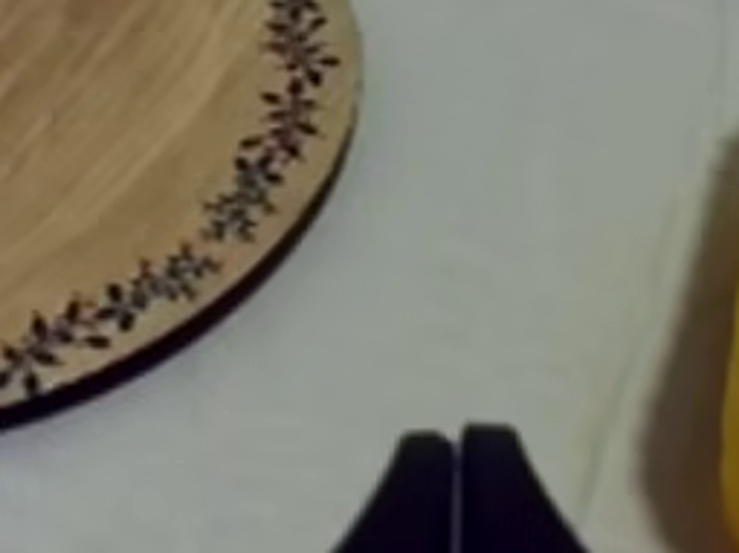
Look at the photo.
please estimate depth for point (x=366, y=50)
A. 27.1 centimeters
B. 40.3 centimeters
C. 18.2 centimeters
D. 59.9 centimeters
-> B. 40.3 centimeters
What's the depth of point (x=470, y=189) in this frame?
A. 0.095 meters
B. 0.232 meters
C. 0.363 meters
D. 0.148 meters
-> C. 0.363 meters
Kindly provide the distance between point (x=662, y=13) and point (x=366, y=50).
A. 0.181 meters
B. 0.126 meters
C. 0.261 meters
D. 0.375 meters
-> B. 0.126 meters
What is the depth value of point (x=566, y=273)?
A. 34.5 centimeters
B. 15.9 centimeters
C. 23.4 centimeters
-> A. 34.5 centimeters
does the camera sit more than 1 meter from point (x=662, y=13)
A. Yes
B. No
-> B. No
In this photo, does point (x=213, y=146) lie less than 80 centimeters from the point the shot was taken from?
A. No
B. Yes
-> B. Yes
